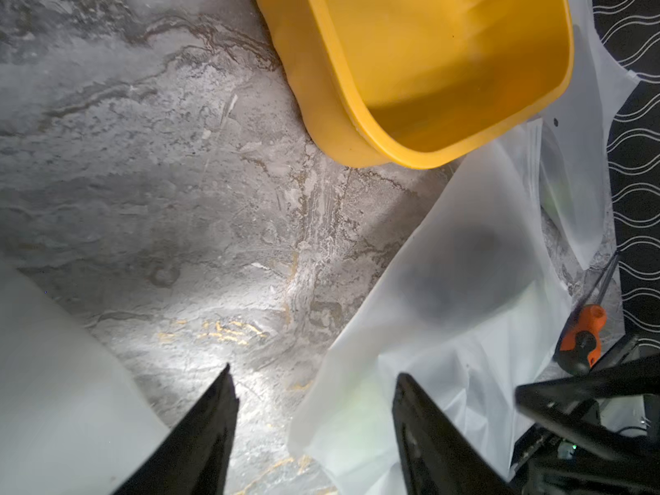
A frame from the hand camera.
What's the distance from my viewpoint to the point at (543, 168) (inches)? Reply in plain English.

The distance between the lens and the point at (543, 168) is 11.3 inches.

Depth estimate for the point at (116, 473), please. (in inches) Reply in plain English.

The point at (116, 473) sits 5.3 inches from the camera.

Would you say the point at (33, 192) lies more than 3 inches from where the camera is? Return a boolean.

true

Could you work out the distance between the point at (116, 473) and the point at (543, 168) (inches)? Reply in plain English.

The point at (116, 473) and the point at (543, 168) sit about 15.6 inches from each other.

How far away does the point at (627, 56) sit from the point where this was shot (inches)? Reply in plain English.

Along the camera's viewing axis, the point at (627, 56) is 18.0 inches out.

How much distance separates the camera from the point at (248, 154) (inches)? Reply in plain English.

The image puts the point at (248, 154) at a depth of 6.5 inches.

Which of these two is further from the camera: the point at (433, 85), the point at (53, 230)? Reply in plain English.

As for the point at (433, 85) and the point at (53, 230), the farther away is the point at (433, 85).

